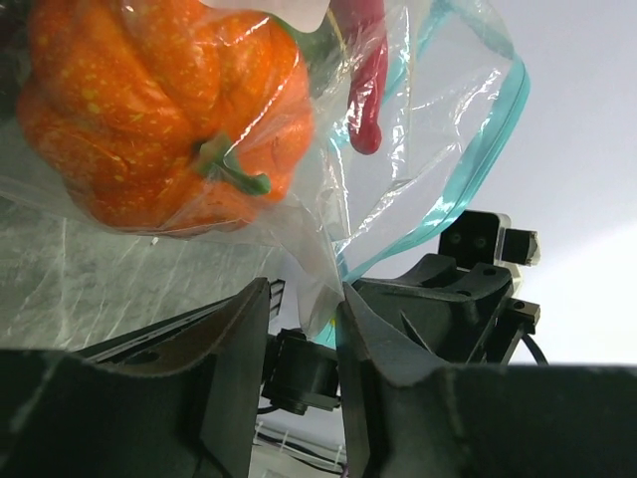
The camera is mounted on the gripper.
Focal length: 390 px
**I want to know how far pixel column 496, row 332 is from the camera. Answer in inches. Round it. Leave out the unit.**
9

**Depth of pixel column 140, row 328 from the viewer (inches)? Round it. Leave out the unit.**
12

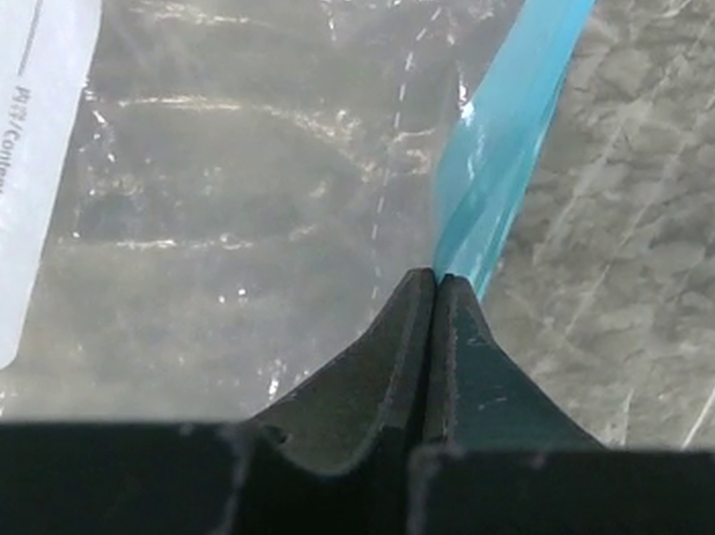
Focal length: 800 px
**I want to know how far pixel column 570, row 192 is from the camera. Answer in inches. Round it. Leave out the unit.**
12

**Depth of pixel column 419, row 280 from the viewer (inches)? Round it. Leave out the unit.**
5

